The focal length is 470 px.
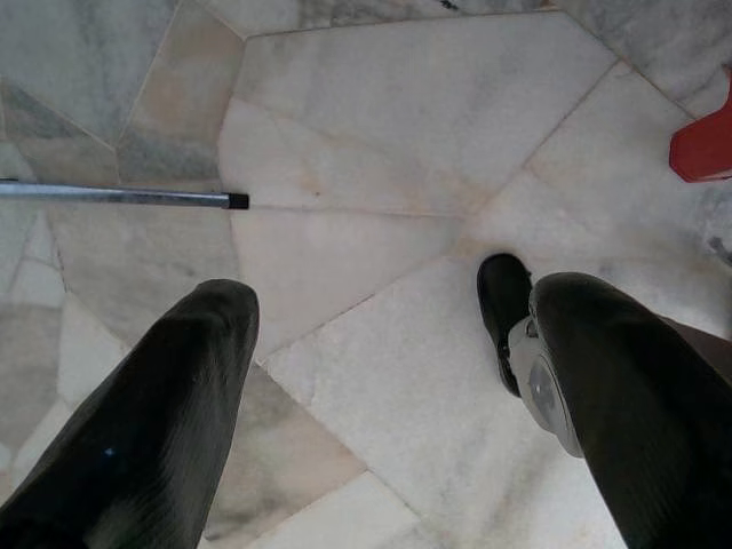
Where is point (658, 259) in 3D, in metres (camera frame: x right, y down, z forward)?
(0.374, -0.019, 0.596)

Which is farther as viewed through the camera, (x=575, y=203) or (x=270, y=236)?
(x=270, y=236)

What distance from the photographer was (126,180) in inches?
27.87

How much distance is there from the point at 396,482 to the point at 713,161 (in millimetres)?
584

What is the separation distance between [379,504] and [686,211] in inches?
23.30

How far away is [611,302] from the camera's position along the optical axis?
8.3 centimetres

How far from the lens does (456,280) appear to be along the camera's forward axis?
639 mm

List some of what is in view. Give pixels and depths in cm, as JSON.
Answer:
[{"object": "metal rod", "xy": [116, 195], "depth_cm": 54.1}]

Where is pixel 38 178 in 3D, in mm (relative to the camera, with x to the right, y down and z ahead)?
(-531, -152, 737)

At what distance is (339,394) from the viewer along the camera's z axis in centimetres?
68.9

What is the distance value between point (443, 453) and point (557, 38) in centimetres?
58.1

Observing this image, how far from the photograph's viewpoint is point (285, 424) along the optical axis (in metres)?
0.712

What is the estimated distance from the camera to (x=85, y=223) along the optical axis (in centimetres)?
73.2

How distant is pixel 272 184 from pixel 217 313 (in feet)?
2.006

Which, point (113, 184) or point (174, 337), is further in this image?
point (113, 184)

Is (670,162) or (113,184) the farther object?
(113,184)

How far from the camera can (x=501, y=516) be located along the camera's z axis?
0.667 meters

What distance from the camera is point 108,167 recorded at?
711 millimetres
